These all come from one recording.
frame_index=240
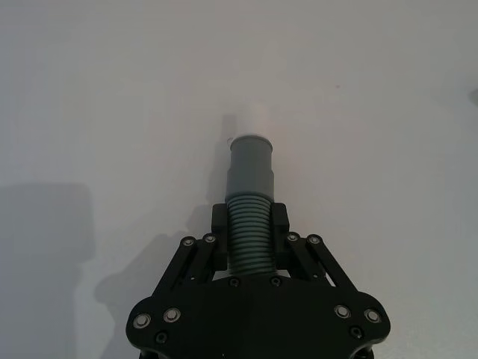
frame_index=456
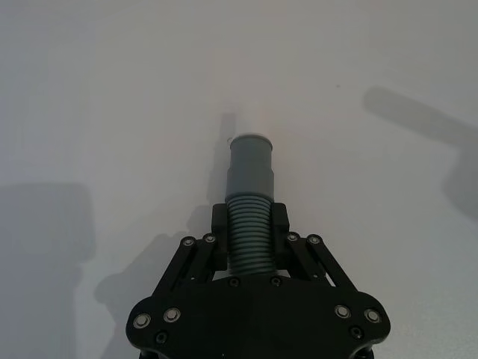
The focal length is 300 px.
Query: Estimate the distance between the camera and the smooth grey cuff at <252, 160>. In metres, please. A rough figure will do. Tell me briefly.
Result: 0.16 m.
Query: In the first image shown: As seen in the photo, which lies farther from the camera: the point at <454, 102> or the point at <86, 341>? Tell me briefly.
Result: The point at <454, 102> is deeper.
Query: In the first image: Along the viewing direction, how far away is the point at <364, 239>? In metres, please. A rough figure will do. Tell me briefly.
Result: Roughly 0.16 m.
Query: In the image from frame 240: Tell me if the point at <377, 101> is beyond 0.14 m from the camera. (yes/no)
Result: Yes
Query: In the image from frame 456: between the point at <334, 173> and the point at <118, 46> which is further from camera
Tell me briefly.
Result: Farther: the point at <118, 46>
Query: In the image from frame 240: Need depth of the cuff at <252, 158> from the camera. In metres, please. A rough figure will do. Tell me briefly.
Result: The depth is 0.16 m.
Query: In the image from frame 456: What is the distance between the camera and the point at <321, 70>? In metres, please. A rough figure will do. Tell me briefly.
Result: I'd say 0.22 m.
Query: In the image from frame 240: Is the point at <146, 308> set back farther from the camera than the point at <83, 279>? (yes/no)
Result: No
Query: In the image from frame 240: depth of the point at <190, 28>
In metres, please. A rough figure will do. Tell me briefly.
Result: 0.23 m from the camera.
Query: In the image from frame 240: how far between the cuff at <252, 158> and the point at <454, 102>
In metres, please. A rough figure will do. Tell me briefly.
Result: Around 0.15 m.
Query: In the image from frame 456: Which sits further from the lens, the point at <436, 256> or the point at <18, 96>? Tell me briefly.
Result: I think the point at <18, 96>.
